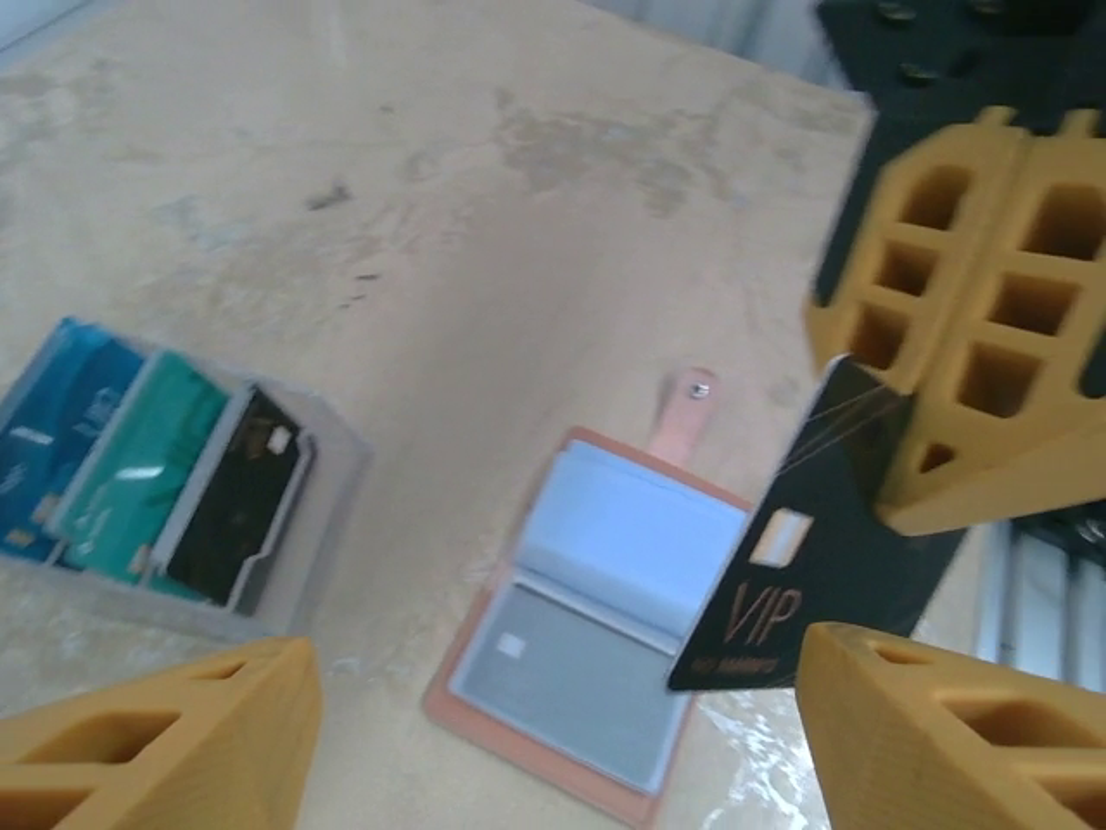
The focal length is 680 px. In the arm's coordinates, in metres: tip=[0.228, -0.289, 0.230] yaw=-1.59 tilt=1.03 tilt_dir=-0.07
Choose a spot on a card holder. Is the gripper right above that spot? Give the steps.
Card holder: pixel (519, 734)
Spot straight below the gripper: (505, 781)
Error right in the picture ≈ 0.005 m
Error up in the picture ≈ 0.018 m
Picture right, in the arm's axes = (cos(yaw), sin(yaw)) = (cos(-1.59), sin(-1.59)) = (-0.019, -1.000)
Picture up, in the arm's axes = (-sin(yaw), cos(yaw)) = (1.000, -0.019)
Move = error right × picture right + error up × picture up = 0.005 × (-0.019, -1.000) + 0.018 × (1.000, -0.019) = (0.018, -0.005) m
Goal = tip + move = (0.228, -0.289) + (0.018, -0.005) = (0.246, -0.294) m
Length of the move = √(0.018² + (-0.005)²) = 0.019 m
Lined up (within 0.02 m)? 0.019 < 0.02, so yes
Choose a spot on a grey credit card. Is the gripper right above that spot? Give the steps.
Grey credit card: pixel (564, 673)
Spot straight below the gripper: (505, 781)
Error right in the picture ≈ 0.023 m
Error up in the picture ≈ 0.041 m
Picture right, in the arm's axes = (cos(yaw), sin(yaw)) = (cos(-1.59), sin(-1.59)) = (-0.019, -1.000)
Picture up, in the arm's axes = (-sin(yaw), cos(yaw)) = (1.000, -0.019)
Move = error right × picture right + error up × picture up = 0.023 × (-0.019, -1.000) + 0.041 × (1.000, -0.019) = (0.041, -0.024) m
Goal = tip + move = (0.228, -0.289) + (0.041, -0.024) = (0.269, -0.313) m
Length of the move = √(0.041² + (-0.024)²) = 0.048 m
Lined up (within 0.02 m)? 0.048 ≥ 0.02, so no
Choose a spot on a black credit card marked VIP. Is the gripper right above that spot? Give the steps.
Black credit card marked VIP: pixel (804, 555)
Spot straight below the gripper: (505, 781)
Error right in the picture ≈ 0.040 m
Error up in the picture ≈ 0.017 m
Picture right, in the arm's axes = (cos(yaw), sin(yaw)) = (cos(-1.59), sin(-1.59)) = (-0.019, -1.000)
Picture up, in the arm's axes = (-sin(yaw), cos(yaw)) = (1.000, -0.019)
Move = error right × picture right + error up × picture up = 0.040 × (-0.019, -1.000) + 0.017 × (1.000, -0.019) = (0.016, -0.040) m
Goal = tip + move = (0.228, -0.289) + (0.016, -0.040) = (0.244, -0.329) m
Length of the move = √(0.016² + (-0.040)²) = 0.043 m
Lined up (within 0.02 m)? 0.043 ≥ 0.02, so no
